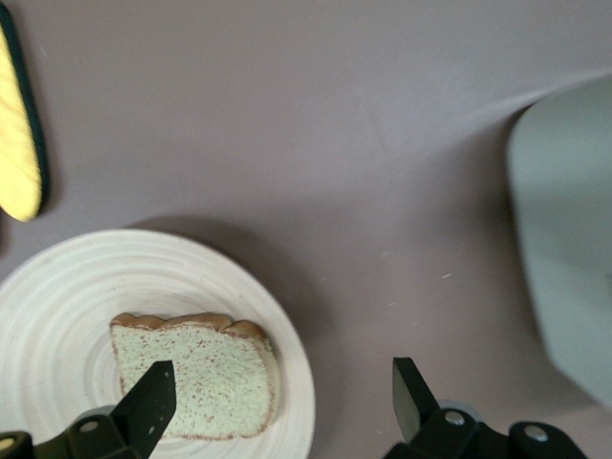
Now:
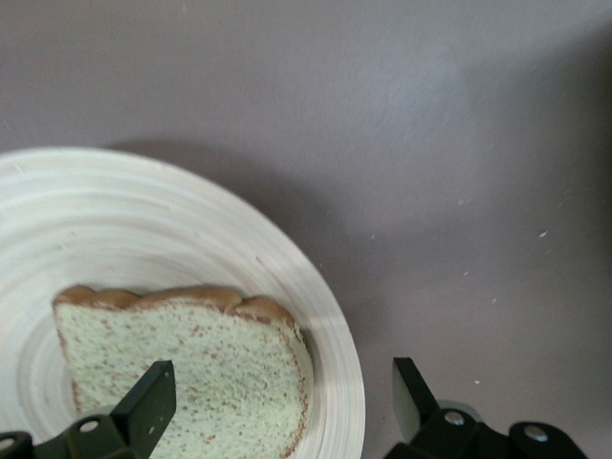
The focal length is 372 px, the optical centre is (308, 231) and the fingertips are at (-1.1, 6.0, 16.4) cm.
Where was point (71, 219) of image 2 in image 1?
[122, 270]
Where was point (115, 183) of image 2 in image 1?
[150, 249]
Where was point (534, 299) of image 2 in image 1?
[444, 323]
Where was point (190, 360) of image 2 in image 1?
[197, 363]
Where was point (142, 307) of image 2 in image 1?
[166, 328]
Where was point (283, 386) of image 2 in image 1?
[258, 381]
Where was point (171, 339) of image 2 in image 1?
[185, 349]
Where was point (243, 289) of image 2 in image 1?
[232, 315]
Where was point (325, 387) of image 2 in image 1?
[288, 382]
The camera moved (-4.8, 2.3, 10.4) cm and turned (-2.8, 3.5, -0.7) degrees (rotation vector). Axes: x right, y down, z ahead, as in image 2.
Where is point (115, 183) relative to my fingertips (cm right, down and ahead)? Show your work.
Match in image 1: (150, 249)
Lens distortion: small
With the camera's turn undone = (150, 249) rotated by (2.8, -3.5, 0.7) degrees = (123, 229)
Disparity in y = 229 - 183 = 46 px
Pixels from centre = 229 - 231 = -2 px
Depth = (focal length × move down - pixels from centre × move ahead) / disparity = (372 × 2.3 - (-2) × 10.4) / 46 = (855.6 - (-20.8)) / 46 = 876.4 / 46 = 19.1 cm
Right of the camera = (x - centre x) × depth / focal length = (115 - 308) × 19.1 / 372 = -9.9 cm
Down from the camera = (y - centre y) × depth / focal length = (183 - 231) × 19.1 / 372 = -2.5 cm
Offset = (right, down, depth) - fingertips = (-9.9, -2.5, 19.1) - (-1.1, 6.0, 16.4) = (-8.8, -8.5, 2.7) cm
Between the fingers? no
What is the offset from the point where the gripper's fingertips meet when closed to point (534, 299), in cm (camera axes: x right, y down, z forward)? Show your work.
Match in image 1: (444, 323)
Lens distortion: small
With the camera's turn undone = (444, 323) rotated by (2.8, -3.5, 0.7) degrees = (416, 304)
Disparity in x = 416 - 534 = -118 px
Pixels from centre = 416 - 308 = 108 px
Depth = (focal length × move right - pixels from centre × move ahead) / disparity = (372 × (-4.8) - 108 × 10.4) / (-118) = (-1785.6 - 1123.2) / (-118) = -2908.8 / (-118) = 24.7 cm
Right of the camera ≈ 15.2 cm
Down from the camera ≈ 4.6 cm
Offset = (right, down, depth) - fingertips = (15.2, 4.6, 24.7) - (-1.1, 6.0, 16.4) = (16.3, -1.4, 8.3) cm
Between the fingers? no
